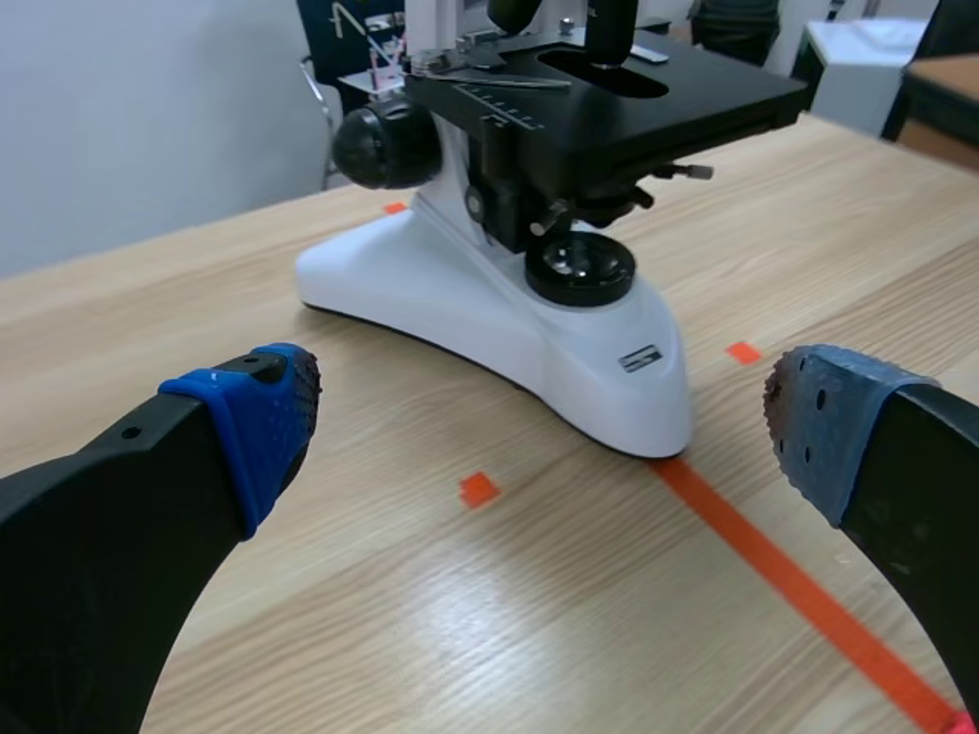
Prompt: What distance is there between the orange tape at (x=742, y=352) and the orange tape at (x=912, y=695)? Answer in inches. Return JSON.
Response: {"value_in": 8.8}

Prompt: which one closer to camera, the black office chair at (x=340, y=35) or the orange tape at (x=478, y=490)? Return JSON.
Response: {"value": "orange tape"}

